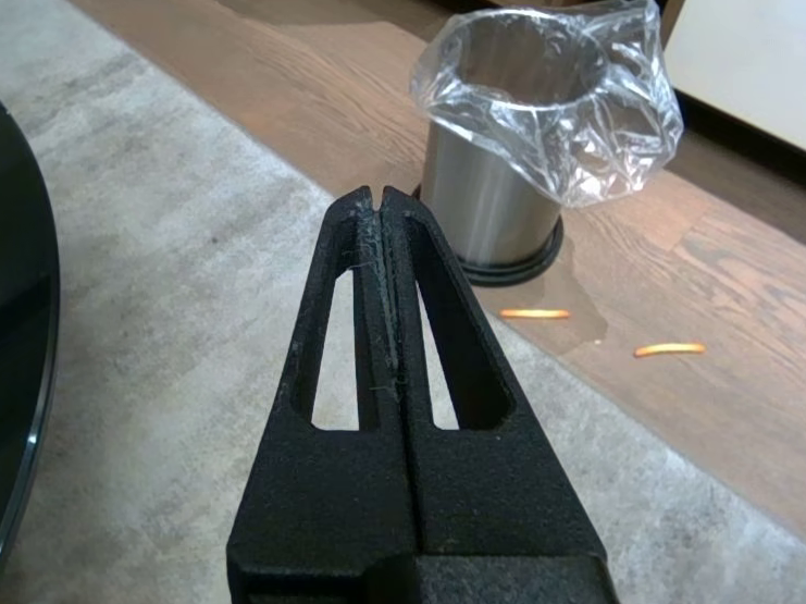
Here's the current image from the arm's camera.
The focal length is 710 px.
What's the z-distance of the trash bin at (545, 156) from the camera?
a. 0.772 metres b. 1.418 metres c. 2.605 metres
a

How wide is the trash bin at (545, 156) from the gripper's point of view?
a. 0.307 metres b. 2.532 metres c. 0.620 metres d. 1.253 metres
a

